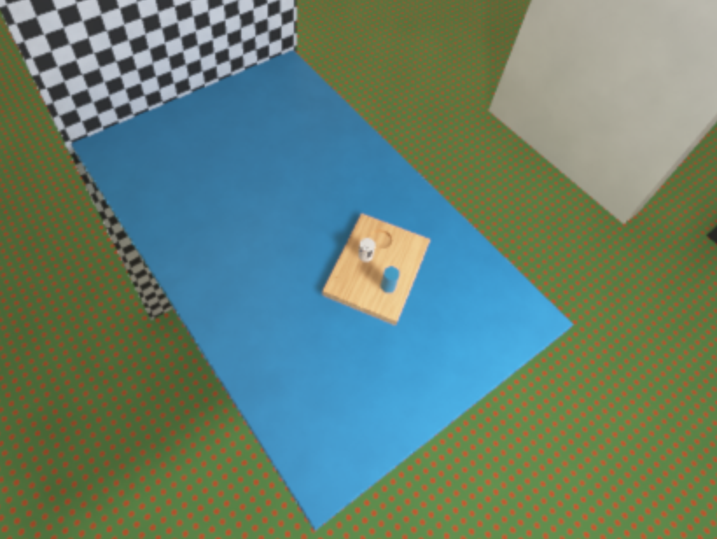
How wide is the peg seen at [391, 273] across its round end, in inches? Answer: 1.2 inches
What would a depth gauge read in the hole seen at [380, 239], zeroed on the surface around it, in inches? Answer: 0.4 inches
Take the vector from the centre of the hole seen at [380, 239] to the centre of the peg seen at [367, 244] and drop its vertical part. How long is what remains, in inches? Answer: 2.1 inches
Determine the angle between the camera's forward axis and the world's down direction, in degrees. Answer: 31 degrees
